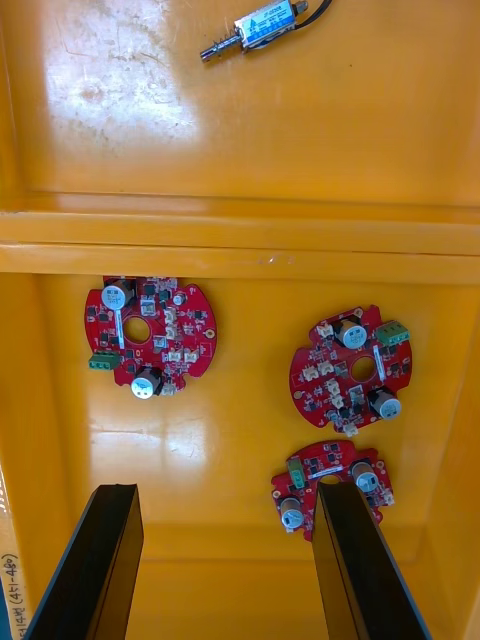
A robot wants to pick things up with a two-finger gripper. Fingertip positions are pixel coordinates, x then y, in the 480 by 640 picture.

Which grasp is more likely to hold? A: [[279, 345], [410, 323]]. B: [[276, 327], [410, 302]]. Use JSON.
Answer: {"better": "A", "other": "slips"}

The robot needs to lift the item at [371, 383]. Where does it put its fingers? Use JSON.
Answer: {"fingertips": [[278, 389], [403, 378]]}

